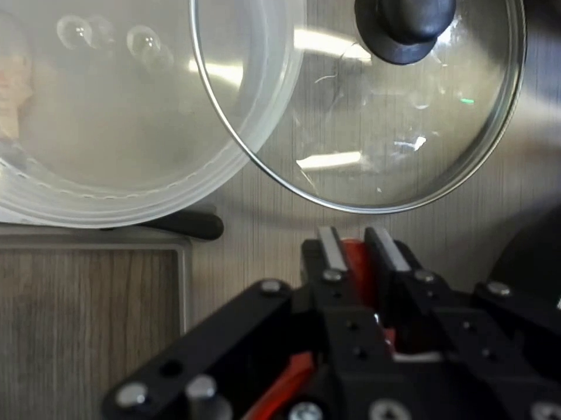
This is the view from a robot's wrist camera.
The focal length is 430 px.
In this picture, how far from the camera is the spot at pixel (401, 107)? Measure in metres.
The camera is 0.334 metres from the spot at pixel (401, 107).
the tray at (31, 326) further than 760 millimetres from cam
No
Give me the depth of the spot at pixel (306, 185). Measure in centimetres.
The spot at pixel (306, 185) sits about 33.9 centimetres away.
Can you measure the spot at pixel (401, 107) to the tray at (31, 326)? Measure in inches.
About 13.7 inches apart.
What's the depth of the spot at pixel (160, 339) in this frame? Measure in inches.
Maybe 13.8 inches.
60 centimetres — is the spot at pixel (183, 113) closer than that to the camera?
Yes
